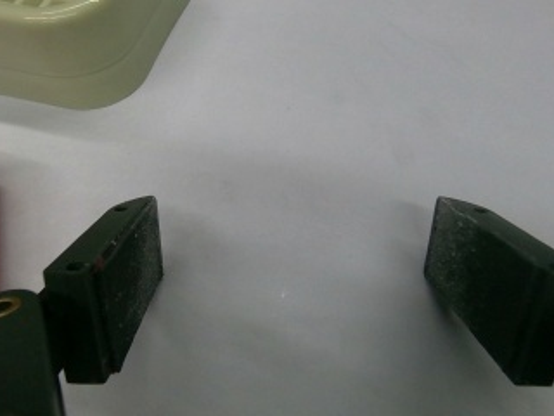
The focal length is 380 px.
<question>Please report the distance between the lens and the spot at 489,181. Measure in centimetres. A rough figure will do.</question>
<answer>12 cm</answer>
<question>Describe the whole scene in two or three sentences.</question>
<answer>Two dark gripper jaws are held apart over a plain, pale surface, with nothing between them. Part of a pale green, rounded plastic object is visible in the top left corner. A sliver of something reddish shows at the left edge.</answer>
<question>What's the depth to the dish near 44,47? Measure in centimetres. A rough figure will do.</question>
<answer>11 cm</answer>
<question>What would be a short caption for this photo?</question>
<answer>Open gripper above a pale surface</answer>
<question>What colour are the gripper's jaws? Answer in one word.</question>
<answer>Black</answer>
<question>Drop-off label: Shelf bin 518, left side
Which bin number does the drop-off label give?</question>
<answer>Bin 518</answer>
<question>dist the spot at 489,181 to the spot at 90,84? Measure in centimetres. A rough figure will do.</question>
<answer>13 cm</answer>
